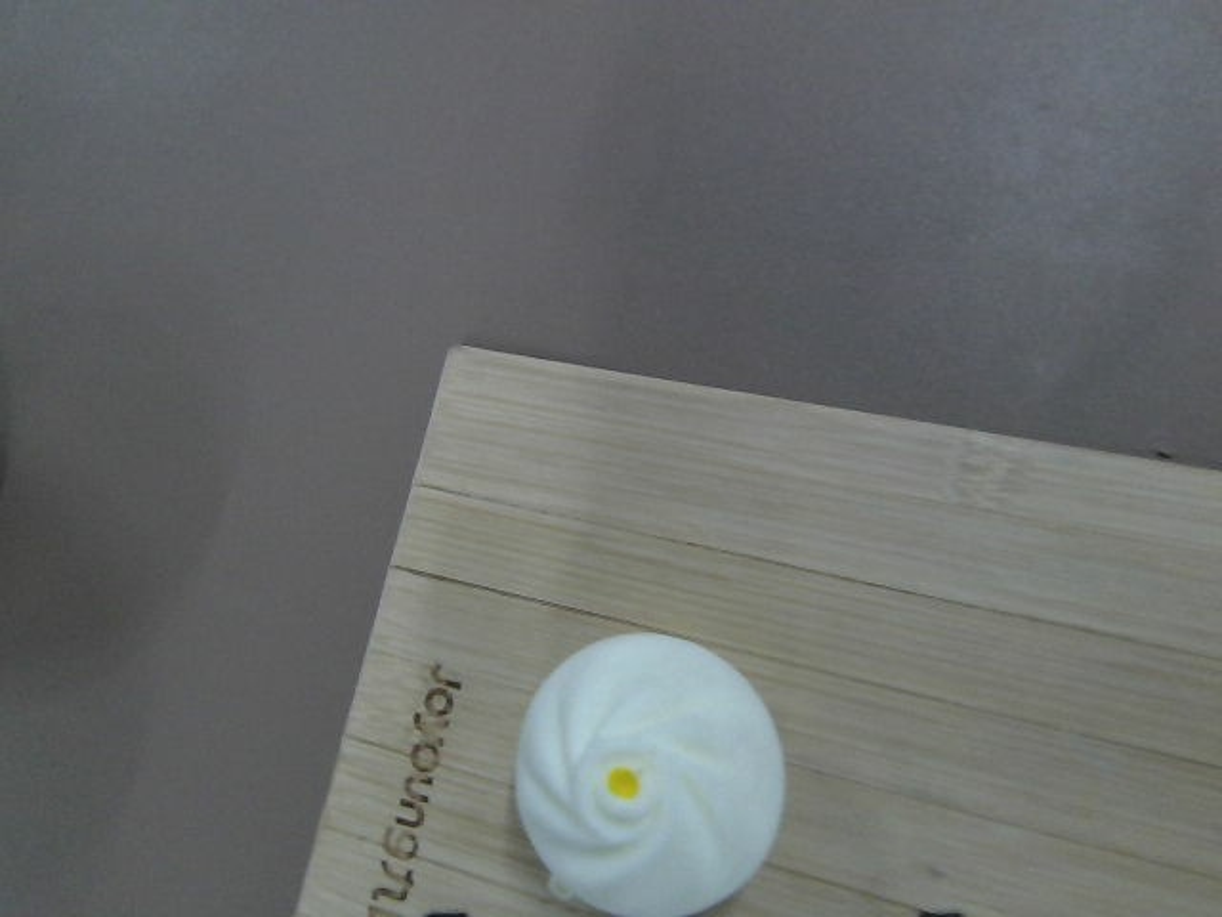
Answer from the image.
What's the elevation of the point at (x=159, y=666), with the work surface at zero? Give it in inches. 0.0 inches
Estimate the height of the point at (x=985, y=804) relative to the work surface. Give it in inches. 0.7 inches
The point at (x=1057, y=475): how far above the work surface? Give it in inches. 0.6 inches
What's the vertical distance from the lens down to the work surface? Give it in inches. 9.4 inches
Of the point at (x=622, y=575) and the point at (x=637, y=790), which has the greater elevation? The point at (x=637, y=790)
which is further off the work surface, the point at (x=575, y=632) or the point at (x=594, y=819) The point at (x=594, y=819)
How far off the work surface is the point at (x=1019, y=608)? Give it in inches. 0.7 inches
